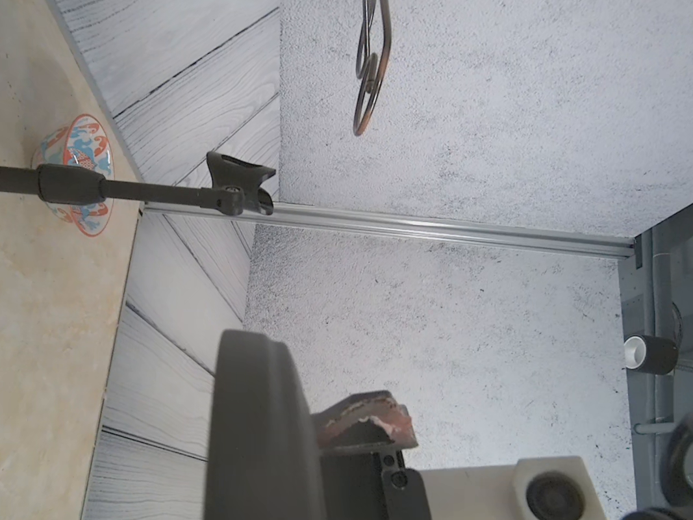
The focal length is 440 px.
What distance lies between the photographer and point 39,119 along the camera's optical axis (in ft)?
1.441

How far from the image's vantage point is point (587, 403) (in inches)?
34.76

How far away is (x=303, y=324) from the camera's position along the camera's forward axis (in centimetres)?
83.1

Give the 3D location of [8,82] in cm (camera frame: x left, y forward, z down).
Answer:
(32.2, 38.8, -15.9)

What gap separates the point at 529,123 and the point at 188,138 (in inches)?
19.78

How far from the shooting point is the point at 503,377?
0.866m

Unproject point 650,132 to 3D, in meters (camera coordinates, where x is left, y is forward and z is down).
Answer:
(-0.403, 0.727, -0.155)

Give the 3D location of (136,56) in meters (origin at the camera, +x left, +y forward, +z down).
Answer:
(0.275, 0.565, -0.246)

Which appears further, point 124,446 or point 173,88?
point 124,446

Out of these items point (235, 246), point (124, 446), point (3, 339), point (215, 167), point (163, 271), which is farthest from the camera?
point (235, 246)

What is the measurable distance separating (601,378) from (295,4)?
0.804 metres

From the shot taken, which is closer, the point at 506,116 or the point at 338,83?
the point at 338,83

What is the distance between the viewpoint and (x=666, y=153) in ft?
2.520

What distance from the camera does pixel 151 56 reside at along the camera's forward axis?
0.570 metres

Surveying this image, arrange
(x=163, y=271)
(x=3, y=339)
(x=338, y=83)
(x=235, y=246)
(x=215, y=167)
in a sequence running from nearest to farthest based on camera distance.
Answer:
(x=215, y=167)
(x=3, y=339)
(x=338, y=83)
(x=163, y=271)
(x=235, y=246)

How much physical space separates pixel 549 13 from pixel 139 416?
779mm

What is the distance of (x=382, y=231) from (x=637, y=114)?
39.4 centimetres

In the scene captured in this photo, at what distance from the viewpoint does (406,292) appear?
89.1cm

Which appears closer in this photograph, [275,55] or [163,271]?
[275,55]

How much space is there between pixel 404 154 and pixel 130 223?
1.529ft

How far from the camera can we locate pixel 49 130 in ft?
1.499

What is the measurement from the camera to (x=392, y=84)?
635mm

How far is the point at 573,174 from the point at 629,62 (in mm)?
209
